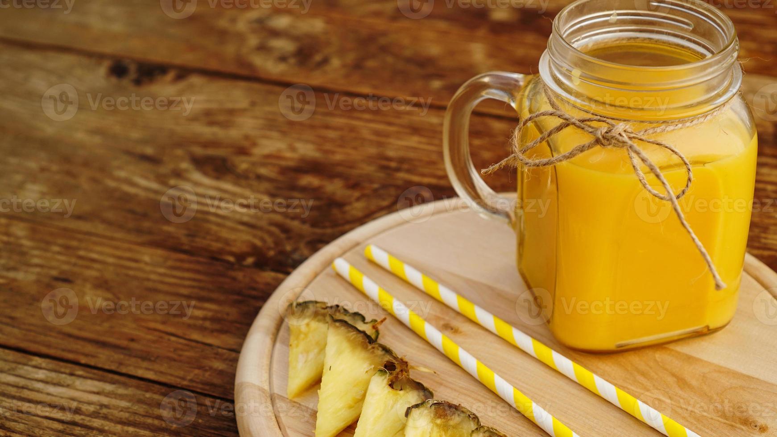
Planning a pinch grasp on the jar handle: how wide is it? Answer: Roughly 32mm
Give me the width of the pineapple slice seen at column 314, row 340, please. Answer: Roughly 38mm
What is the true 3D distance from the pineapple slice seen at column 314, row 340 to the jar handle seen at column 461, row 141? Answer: Roughly 99mm
